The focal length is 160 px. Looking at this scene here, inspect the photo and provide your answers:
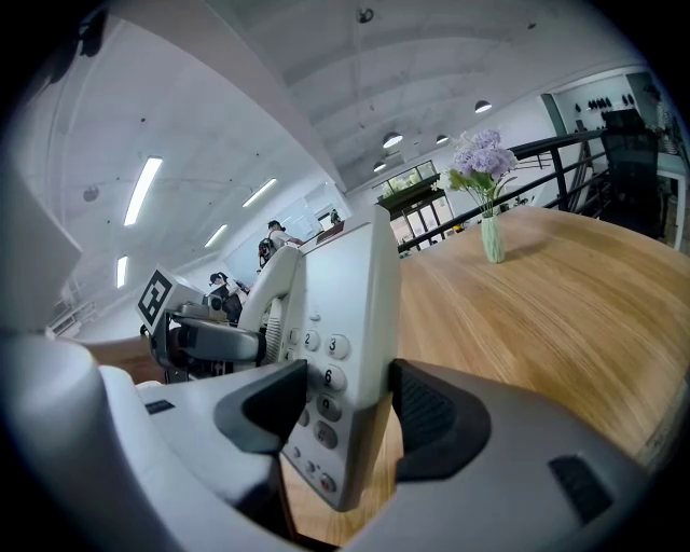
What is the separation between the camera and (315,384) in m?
0.092

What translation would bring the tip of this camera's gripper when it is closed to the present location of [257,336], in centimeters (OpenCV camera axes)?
(-6.3, -0.8, 0.7)

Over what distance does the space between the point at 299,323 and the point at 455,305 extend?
35.0 cm

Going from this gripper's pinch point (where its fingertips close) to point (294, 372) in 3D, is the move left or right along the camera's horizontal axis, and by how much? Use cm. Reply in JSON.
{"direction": "left", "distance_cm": 2.1}

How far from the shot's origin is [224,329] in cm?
10.5

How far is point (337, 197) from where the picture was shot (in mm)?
4870

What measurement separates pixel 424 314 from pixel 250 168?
4852mm

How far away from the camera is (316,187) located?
4.535 m

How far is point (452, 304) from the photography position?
0.331 metres

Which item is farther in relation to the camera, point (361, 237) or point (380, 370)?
point (361, 237)

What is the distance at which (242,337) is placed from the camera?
0.105m

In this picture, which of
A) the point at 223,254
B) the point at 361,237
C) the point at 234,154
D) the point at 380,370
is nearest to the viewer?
the point at 380,370

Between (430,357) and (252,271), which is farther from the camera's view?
(252,271)

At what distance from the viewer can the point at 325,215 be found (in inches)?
198.69

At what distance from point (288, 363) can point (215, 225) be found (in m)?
6.208

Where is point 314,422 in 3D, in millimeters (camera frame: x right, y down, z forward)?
(-21, 93, 84)

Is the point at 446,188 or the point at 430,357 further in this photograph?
the point at 446,188

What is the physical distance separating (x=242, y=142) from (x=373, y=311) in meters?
4.165

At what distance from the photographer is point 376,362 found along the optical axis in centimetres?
8.0

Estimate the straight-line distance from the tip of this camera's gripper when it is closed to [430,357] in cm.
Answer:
23.3

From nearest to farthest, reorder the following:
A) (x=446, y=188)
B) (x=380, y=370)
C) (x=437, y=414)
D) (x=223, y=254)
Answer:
(x=437, y=414)
(x=380, y=370)
(x=446, y=188)
(x=223, y=254)

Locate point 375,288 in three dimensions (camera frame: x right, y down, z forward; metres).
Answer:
(0.016, 0.006, 0.092)

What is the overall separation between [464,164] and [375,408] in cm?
36.8

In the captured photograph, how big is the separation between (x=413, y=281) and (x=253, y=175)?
16.118 ft

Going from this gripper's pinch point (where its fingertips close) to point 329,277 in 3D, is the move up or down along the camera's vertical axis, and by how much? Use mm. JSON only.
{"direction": "up", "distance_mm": 54}

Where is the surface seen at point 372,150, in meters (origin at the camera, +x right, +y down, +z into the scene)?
(0.860, -4.338, 4.623)

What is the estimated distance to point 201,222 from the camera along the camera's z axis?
3.875 meters
